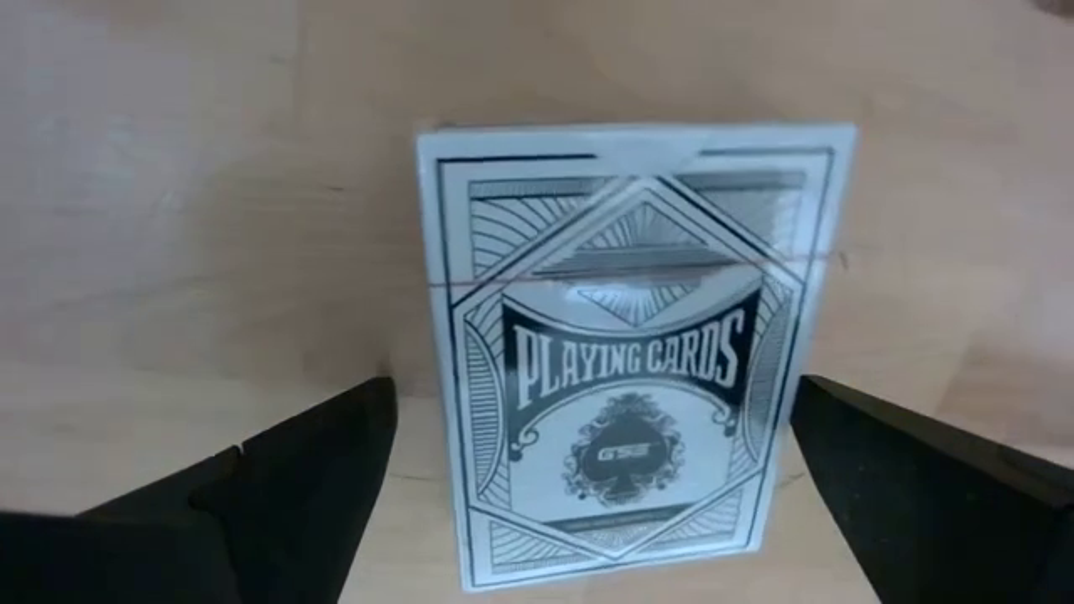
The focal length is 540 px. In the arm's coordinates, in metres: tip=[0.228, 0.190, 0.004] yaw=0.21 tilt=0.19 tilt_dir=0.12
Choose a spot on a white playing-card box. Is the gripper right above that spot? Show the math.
White playing-card box: pixel (630, 336)
Going straight down, the gripper lands at: (591, 396)
Offset right in the picture ≈ 0.003 m
Offset up in the picture ≈ 0.018 m
Picture right, in the arm's axes = (cos(yaw), sin(yaw)) = (cos(0.21), sin(0.21)) = (0.978, 0.208)
Picture up, in the arm's axes = (-sin(yaw), cos(yaw)) = (-0.208, 0.978)
Move = offset right × picture right + offset up × picture up = 0.003 × (0.978, 0.208) + 0.018 × (-0.208, 0.978) = (-0.001, 0.018) m
Target = tip + move = (0.228, 0.190) + (-0.001, 0.018) = (0.227, 0.208) m
Length of the move = √((-0.001)² + 0.018²) = 0.018 m
Lined up (within 0.02 m)? 0.018 < 0.02, so yes
